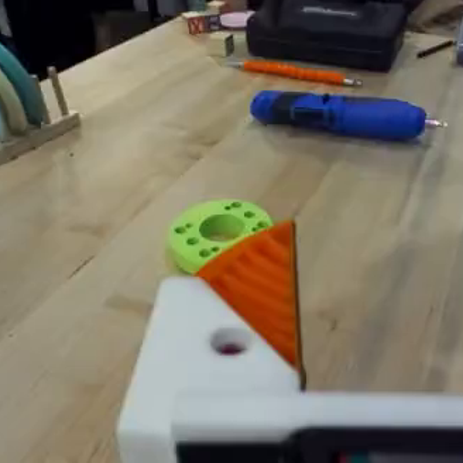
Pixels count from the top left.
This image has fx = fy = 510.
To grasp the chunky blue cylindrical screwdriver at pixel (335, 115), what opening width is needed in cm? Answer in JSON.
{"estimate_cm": 4.3}
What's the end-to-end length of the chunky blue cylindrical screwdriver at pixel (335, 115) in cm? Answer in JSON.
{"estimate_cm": 22.9}
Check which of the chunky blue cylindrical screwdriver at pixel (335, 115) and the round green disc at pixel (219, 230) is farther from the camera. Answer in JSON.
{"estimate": "chunky blue cylindrical screwdriver"}
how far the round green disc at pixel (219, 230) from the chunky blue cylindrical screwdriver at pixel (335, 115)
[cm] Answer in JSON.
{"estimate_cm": 21.8}
